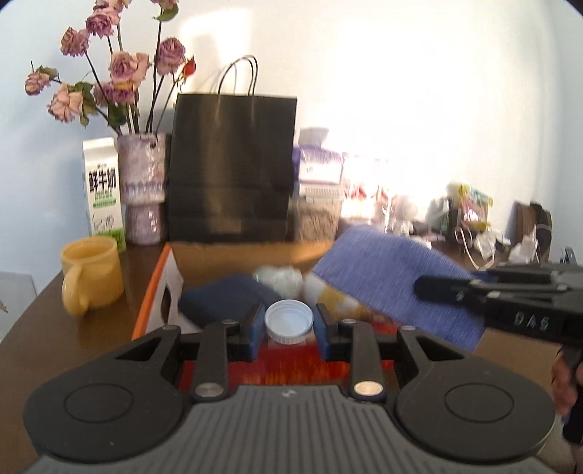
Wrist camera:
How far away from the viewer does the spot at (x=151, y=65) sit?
37.1 centimeters.

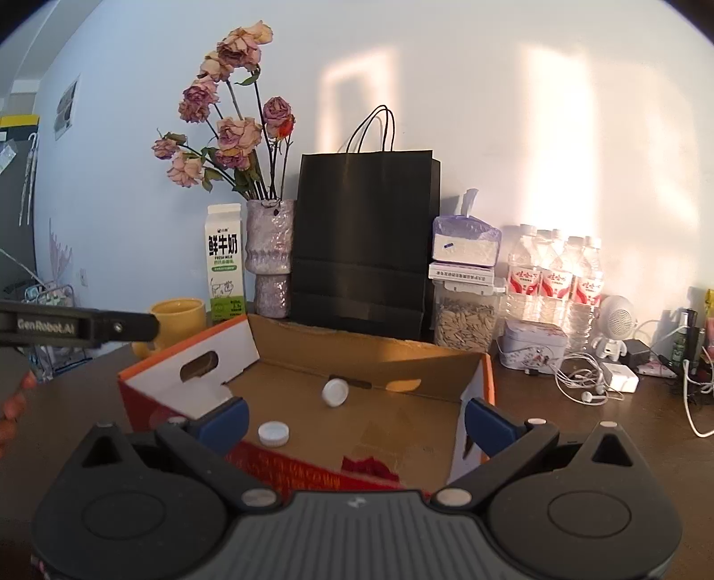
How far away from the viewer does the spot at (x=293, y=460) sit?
19.2 centimeters.

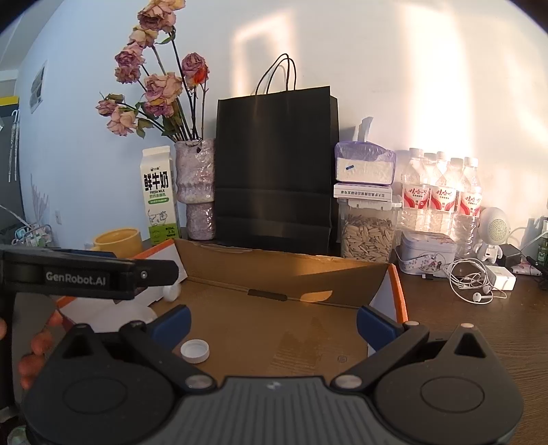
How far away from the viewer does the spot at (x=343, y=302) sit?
32.7 centimeters.

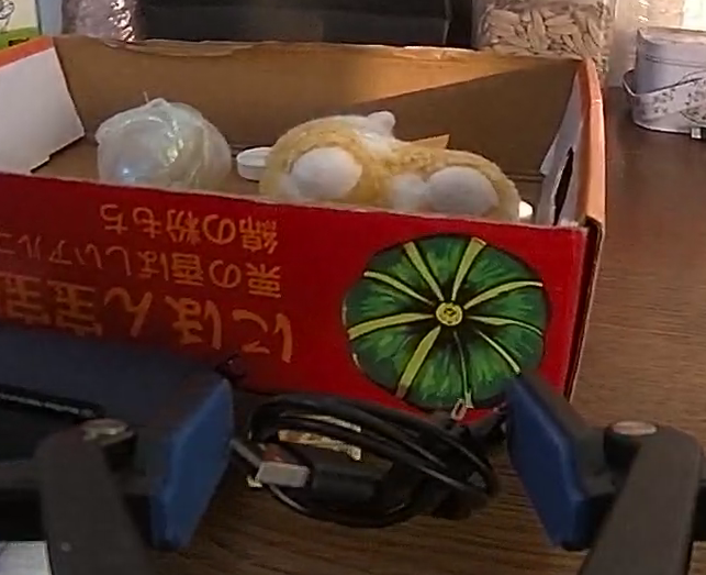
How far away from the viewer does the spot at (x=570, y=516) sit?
9.5 centimeters.

